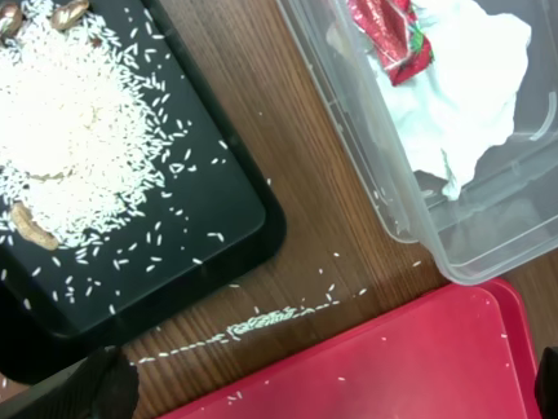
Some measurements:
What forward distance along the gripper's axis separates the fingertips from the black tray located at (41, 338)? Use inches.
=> 5.5
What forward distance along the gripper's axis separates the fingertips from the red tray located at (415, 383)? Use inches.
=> 7.3
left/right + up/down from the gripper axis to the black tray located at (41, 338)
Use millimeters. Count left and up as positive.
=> (+193, -117)
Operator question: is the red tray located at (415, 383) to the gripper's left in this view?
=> no
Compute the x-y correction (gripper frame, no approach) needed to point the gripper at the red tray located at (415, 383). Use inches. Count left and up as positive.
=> (-2.6, -8.1)
